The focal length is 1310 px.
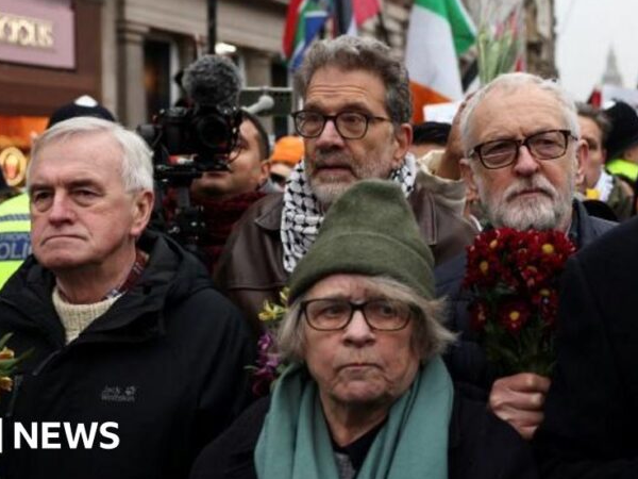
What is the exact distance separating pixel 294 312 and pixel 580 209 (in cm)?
105

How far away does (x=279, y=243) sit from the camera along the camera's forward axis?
431cm

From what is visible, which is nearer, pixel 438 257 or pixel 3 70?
pixel 438 257

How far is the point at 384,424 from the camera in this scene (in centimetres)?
297

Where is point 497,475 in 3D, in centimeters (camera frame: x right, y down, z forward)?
(37, 49, 276)

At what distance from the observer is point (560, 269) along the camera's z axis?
2.97 meters

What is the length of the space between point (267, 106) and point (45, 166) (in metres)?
3.29

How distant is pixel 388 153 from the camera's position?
406cm

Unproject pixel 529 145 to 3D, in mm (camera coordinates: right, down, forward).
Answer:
(560, -251, 3514)

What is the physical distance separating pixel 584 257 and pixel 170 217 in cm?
284

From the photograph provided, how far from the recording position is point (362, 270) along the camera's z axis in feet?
9.75

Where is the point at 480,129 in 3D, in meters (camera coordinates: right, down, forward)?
(0.44, -0.30, 3.56)

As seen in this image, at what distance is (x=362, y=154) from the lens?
158 inches

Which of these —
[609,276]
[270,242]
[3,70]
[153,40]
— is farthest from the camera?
[153,40]

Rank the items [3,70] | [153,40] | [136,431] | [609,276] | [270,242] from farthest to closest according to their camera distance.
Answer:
[153,40] > [3,70] > [270,242] > [136,431] > [609,276]

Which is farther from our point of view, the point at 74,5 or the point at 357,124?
the point at 74,5

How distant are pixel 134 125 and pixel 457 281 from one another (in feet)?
62.7

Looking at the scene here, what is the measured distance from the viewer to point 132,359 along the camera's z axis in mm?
3698

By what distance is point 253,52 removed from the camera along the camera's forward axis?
88.7ft

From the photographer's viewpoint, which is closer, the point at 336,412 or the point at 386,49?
the point at 336,412

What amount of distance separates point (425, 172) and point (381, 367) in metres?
1.81

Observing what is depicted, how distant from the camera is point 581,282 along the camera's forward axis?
2601 mm

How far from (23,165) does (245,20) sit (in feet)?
52.8
